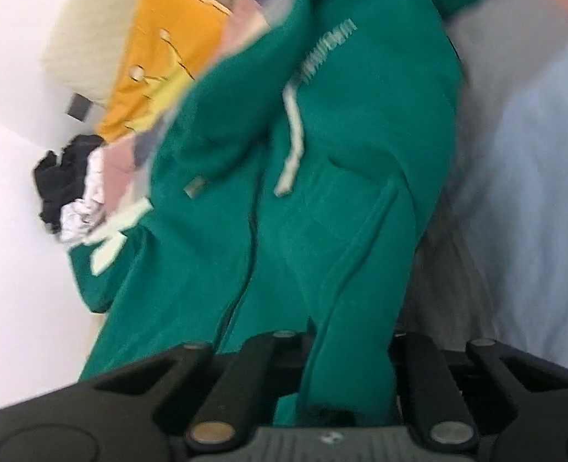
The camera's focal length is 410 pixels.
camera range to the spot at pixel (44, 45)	1.26 m
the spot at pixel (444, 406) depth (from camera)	0.06 m
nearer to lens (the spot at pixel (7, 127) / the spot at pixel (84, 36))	the spot at pixel (84, 36)
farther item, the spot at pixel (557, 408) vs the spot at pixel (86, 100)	the spot at pixel (86, 100)
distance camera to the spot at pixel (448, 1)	0.33 m
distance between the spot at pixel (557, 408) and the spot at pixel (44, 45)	1.72 m
